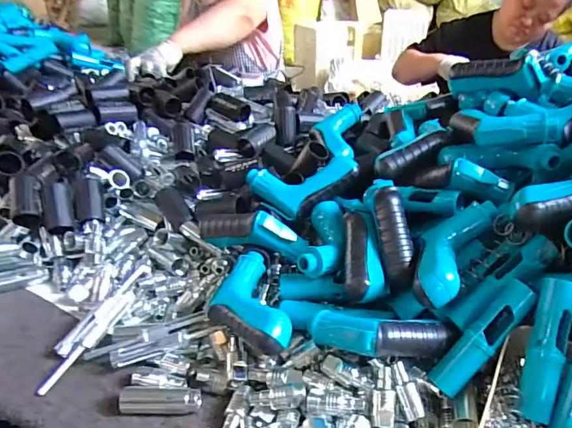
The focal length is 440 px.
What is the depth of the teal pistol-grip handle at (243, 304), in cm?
45.3
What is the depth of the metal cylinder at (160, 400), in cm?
41.9
